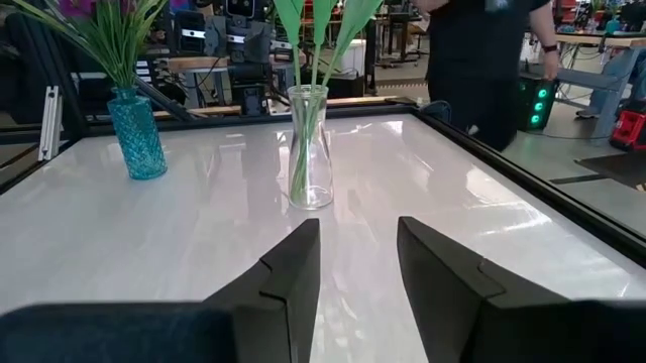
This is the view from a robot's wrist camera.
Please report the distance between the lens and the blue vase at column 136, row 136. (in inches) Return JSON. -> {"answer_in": 18.3}
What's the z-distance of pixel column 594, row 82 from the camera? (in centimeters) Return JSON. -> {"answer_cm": 270.5}
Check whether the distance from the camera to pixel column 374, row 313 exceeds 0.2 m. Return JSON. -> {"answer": true}
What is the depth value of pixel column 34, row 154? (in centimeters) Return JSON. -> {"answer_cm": 60.2}
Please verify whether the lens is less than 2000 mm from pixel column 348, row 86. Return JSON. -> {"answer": false}
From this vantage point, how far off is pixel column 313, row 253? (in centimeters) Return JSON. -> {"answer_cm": 8.7}
